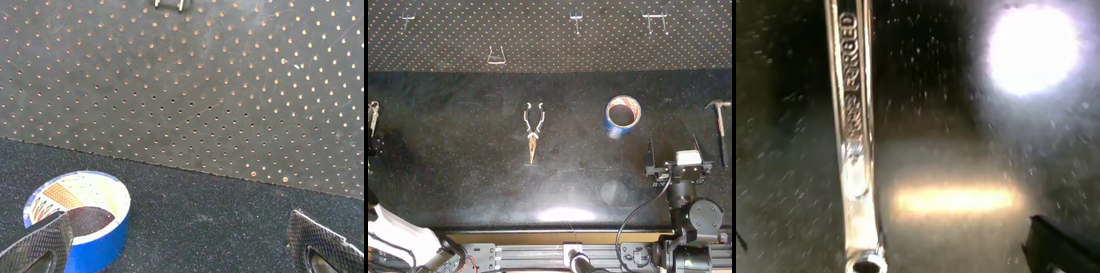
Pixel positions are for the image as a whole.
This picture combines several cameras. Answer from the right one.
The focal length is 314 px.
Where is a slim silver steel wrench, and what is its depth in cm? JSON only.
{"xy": [853, 121], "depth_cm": 10.5}
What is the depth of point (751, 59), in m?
0.097
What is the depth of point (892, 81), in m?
0.100
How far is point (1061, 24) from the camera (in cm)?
9.1
